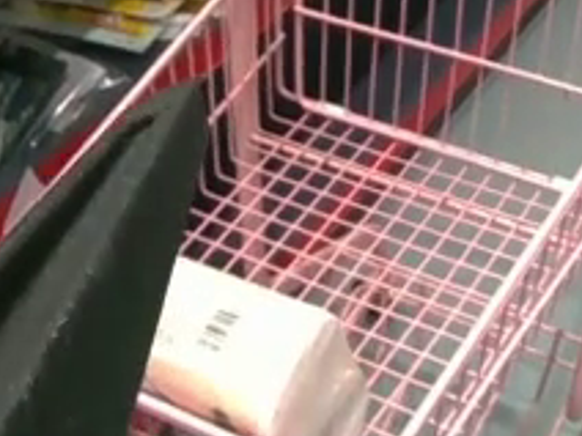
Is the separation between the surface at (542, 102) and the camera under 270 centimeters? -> Yes
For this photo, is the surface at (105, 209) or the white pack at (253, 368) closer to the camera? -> surface at (105, 209)
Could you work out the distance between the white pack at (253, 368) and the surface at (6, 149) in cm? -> 59.1
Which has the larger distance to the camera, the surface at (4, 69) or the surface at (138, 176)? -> surface at (4, 69)
